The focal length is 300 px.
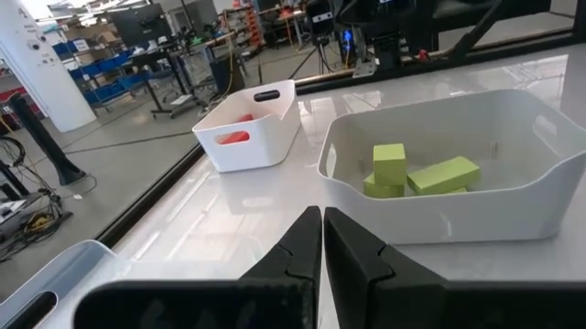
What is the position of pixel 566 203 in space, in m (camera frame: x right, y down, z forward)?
(0.196, 0.026, 0.212)

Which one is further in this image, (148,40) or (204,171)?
(148,40)

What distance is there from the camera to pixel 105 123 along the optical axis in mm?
4591

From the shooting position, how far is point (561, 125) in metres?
0.232

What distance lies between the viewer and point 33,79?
14.291ft

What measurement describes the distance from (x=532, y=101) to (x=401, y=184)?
0.143 meters

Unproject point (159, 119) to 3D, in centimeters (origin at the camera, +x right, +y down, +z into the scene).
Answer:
(-180.0, -63.6, 391.4)

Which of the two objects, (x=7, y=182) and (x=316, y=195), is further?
(x=7, y=182)

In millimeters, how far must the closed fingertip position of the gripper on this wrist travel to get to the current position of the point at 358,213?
163

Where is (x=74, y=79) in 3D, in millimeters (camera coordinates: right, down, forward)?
(-3482, -1377, 4622)

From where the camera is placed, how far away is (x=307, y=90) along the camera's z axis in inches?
26.92

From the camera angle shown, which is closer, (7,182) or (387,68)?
(387,68)

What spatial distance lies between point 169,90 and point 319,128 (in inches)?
188.39

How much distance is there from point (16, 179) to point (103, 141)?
1.274 meters

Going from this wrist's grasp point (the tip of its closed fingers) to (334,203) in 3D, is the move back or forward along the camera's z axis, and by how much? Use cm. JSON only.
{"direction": "forward", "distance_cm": 16.2}

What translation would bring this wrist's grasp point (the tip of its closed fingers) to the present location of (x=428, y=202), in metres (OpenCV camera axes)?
(0.095, 0.009, 0.126)

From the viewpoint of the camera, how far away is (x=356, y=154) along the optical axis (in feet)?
1.202

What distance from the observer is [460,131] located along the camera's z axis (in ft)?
1.098

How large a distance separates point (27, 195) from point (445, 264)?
3610 mm

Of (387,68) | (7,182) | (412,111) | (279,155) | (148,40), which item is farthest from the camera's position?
(148,40)

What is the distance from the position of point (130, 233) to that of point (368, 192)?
32.3 cm

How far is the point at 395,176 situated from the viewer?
27.5 cm

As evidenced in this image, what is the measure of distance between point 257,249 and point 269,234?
2.1 cm

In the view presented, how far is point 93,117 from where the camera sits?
197.03 inches

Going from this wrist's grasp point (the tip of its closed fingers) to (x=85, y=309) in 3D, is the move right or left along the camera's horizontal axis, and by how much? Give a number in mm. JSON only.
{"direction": "left", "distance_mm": 36}

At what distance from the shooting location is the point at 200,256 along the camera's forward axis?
1.043 feet

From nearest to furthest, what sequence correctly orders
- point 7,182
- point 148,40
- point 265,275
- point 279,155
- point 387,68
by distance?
point 265,275
point 279,155
point 387,68
point 7,182
point 148,40
